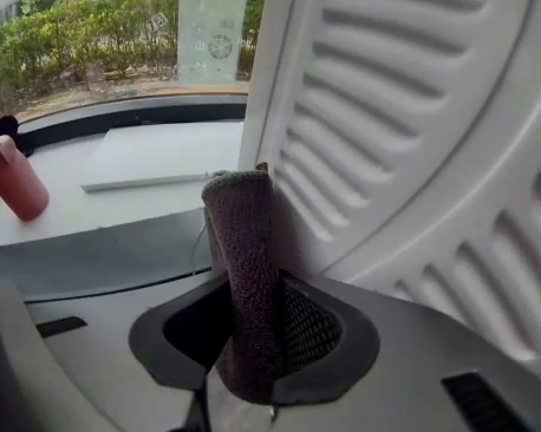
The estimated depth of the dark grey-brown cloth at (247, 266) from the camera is 3.6in.
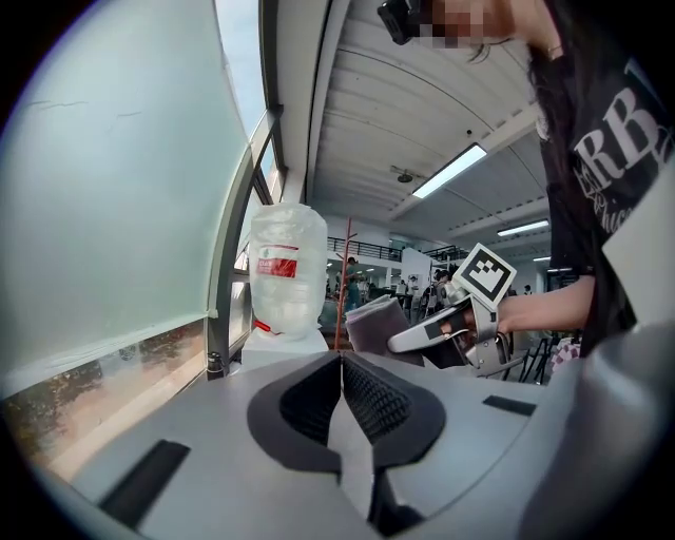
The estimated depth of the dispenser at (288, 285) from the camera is 19.2in.
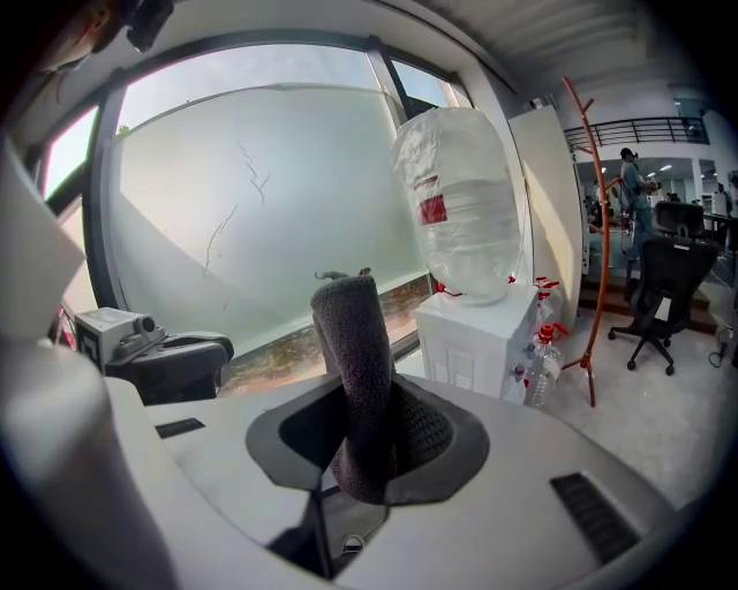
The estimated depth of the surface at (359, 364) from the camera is 3.3in.
